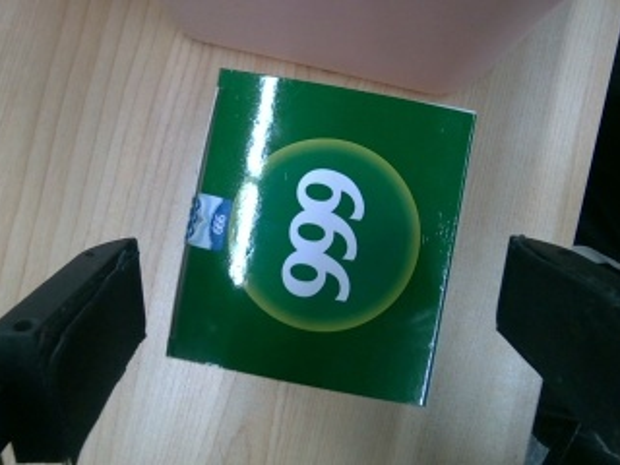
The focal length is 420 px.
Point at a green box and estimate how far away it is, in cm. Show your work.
Pixel: (324, 217)
Endpoints: (295, 381), (347, 89)
Apparent size = sqrt((347 - 295)^2 + (381 - 89)^2) = 297 px
Real size ≈ 8.4 cm
Depth = focal length * real size / apparent size = 420 * 8.4 / 297 = 11.9 cm
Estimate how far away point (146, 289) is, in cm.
20.1
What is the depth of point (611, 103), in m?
0.21
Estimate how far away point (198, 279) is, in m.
0.12
